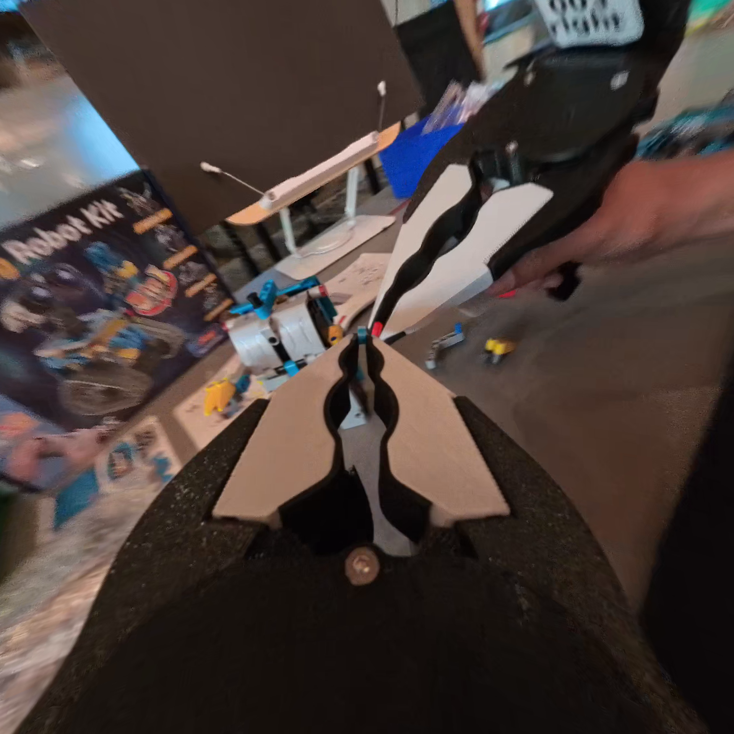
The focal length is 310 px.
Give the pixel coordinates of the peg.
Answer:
(376, 328)

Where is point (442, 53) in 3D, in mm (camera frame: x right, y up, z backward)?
(347, 1435, -1409)

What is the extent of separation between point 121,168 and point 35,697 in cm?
425.7

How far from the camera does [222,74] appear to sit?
1.343 feet

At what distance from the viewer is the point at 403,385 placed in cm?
10.0

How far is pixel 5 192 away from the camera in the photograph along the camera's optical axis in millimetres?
2655

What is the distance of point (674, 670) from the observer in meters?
0.10

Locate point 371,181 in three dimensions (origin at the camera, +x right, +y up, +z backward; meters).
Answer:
(0.037, 1.422, -2.355)

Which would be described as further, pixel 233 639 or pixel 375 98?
pixel 375 98

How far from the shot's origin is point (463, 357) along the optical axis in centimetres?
26.7

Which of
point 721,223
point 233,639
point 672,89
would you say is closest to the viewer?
point 233,639

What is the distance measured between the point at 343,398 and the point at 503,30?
6.09 m

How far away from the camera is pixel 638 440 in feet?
0.56

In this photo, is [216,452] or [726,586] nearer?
[216,452]

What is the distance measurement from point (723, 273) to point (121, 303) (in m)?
0.57

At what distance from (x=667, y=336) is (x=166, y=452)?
1.454 feet

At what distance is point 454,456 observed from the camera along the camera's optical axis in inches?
2.98

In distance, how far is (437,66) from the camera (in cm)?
140.7
